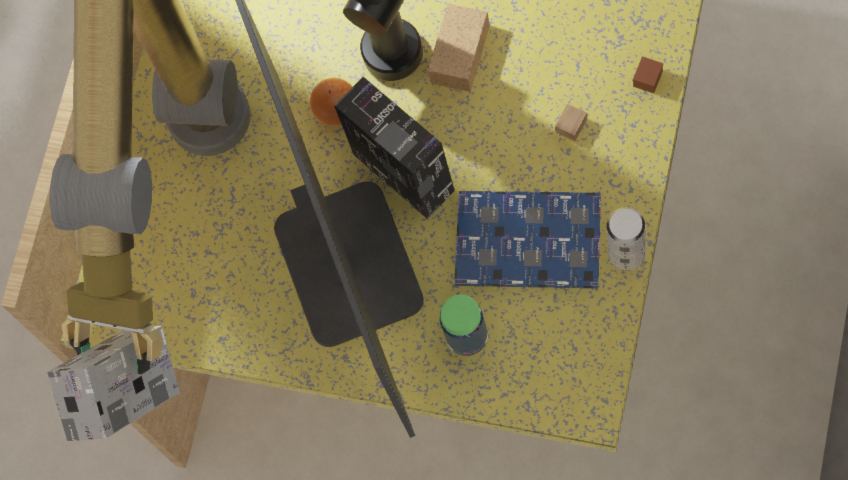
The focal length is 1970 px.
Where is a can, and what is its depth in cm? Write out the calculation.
Position in the image: (626, 238)
Edges: (607, 239), (644, 238)
Apparent size = √((644 - 607)² + (239 - 238)²) = 37 px
Physical size ≈ 5.1 cm
Depth = focal length · physical size / apparent size = 1970 · 5.1 / 37 = 271.5 cm
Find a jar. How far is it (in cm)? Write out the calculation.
Position in the image: (463, 325)
Edges: (443, 331), (483, 318)
Apparent size = √((483 - 443)² + (331 - 318)²) = 42 px
Physical size ≈ 5.9 cm
Depth = focal length · physical size / apparent size = 1970 · 5.9 / 42 = 276.7 cm
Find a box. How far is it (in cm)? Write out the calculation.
Position in the image: (110, 387)
Edges: (94, 347), (134, 419)
Apparent size = √((134 - 94)² + (419 - 347)²) = 82 px
Physical size ≈ 10.7 cm
Depth = focal length · physical size / apparent size = 1970 · 10.7 / 82 = 257.1 cm
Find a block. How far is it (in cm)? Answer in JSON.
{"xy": [571, 122], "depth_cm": 288.1}
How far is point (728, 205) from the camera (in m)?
3.72
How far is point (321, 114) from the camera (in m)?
2.90
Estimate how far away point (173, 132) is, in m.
2.93
